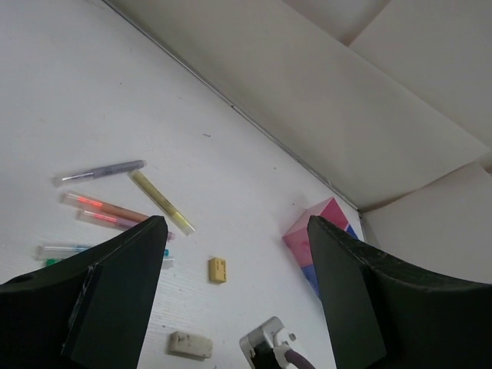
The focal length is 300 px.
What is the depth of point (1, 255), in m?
0.265
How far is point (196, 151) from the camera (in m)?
0.525
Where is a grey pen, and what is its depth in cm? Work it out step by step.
Position in the image: (100, 172)
Endpoints: (53, 181), (145, 163)
Size in pixels = sqrt((145 - 53)**2 + (181 - 163)**2) = 94 px
Real size ~ 11.8 cm
Distance from the camera = focal length * real size / size in pixels = 300 * 11.8 / 94 = 37.7 cm
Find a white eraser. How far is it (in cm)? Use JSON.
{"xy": [194, 346], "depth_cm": 35.2}
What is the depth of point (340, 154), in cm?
84.8
